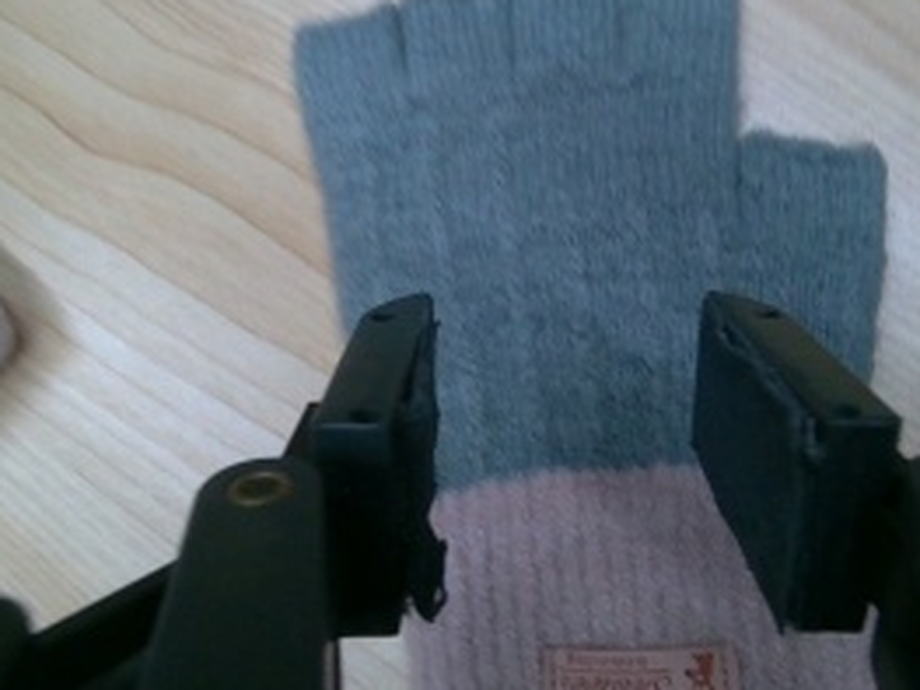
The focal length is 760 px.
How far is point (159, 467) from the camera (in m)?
0.15
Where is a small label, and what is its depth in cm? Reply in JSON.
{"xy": [610, 681], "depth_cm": 13.8}
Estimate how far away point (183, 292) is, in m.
0.16
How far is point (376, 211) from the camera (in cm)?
15.4
